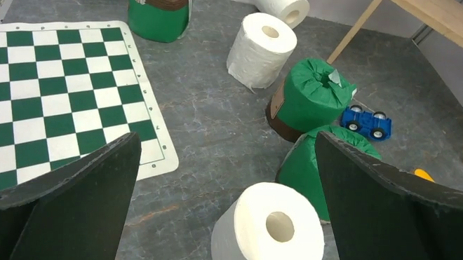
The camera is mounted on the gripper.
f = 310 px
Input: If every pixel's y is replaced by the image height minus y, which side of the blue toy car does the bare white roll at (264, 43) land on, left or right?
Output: left
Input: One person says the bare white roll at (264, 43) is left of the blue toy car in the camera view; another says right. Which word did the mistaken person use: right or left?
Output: right
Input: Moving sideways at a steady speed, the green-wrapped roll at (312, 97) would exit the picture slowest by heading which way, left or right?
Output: left
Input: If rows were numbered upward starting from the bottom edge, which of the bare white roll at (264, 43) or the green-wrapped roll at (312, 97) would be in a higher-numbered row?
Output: the bare white roll
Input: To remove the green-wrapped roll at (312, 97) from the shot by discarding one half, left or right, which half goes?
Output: right
